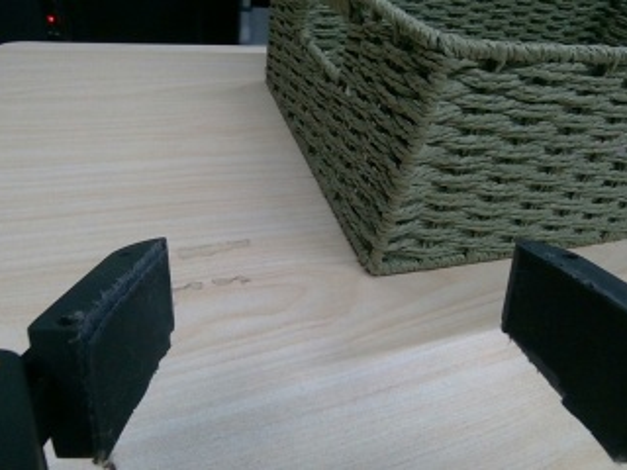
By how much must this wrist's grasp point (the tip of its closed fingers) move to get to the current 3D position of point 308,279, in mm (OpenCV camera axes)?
(-9, 16, 115)

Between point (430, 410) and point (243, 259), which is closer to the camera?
point (430, 410)

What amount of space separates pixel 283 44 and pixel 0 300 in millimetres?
265

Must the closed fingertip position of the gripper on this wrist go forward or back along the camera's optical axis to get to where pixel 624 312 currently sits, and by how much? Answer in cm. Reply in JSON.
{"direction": "back", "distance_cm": 3.9}

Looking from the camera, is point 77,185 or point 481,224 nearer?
point 481,224

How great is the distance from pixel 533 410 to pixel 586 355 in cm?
13.1

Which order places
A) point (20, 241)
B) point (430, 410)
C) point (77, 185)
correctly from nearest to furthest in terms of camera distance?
1. point (430, 410)
2. point (20, 241)
3. point (77, 185)

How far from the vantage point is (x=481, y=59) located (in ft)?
0.568

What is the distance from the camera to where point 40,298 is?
0.197 meters

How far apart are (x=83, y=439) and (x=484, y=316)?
205 millimetres

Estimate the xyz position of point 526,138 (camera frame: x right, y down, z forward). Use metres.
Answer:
(0.103, -0.047, 0.208)

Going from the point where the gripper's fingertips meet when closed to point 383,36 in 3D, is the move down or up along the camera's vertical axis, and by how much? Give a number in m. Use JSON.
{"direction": "up", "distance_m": 0.101}

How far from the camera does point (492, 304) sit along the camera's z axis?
23.5 centimetres

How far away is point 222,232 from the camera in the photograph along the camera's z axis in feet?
0.807

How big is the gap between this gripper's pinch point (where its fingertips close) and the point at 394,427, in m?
0.100

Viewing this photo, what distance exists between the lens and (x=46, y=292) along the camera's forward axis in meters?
0.199

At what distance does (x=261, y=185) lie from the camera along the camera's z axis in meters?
0.283

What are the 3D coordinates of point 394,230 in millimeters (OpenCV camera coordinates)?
(41, -2, 218)

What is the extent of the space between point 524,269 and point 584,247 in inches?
8.90

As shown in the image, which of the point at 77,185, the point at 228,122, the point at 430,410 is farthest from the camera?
the point at 228,122

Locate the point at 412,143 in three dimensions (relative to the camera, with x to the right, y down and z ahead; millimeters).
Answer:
(44, -40, 190)

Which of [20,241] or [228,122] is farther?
[228,122]

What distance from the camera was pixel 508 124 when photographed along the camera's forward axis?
19.9 centimetres

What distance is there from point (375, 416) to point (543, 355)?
4.06 inches

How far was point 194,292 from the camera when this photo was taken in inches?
8.35

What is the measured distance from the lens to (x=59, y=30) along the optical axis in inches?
43.04

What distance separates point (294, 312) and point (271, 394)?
45 millimetres
